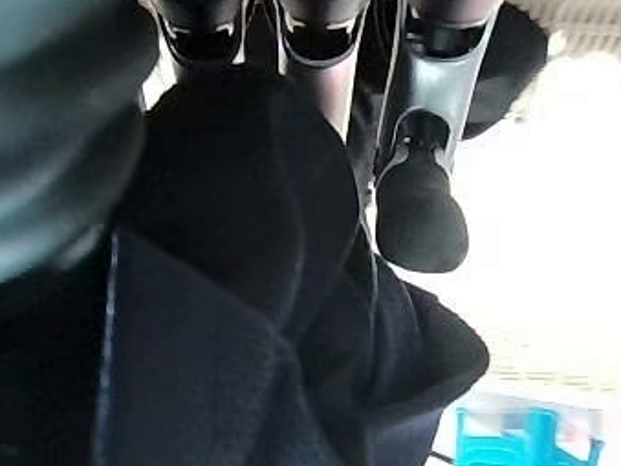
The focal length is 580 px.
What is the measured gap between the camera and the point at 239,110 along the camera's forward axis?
102 mm

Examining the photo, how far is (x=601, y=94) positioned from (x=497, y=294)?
0.168m

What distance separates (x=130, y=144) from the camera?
0.220 feet

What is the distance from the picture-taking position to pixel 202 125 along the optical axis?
99 millimetres

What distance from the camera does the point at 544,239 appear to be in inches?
16.51

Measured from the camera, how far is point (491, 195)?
402 millimetres

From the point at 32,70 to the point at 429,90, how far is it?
9.6 centimetres

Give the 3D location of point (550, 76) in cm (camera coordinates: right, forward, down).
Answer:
(12.6, 34.5, -8.1)

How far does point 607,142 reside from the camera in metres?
0.365

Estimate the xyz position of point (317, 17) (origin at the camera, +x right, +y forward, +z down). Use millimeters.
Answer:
(1, 117, -40)

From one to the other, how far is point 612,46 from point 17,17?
34.1 cm

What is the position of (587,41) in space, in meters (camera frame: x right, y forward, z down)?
(0.138, 0.333, -0.094)

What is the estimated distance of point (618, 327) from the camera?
463 mm

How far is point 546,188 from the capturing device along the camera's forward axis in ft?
1.286

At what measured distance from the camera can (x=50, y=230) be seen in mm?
63

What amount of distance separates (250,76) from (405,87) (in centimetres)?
4.1
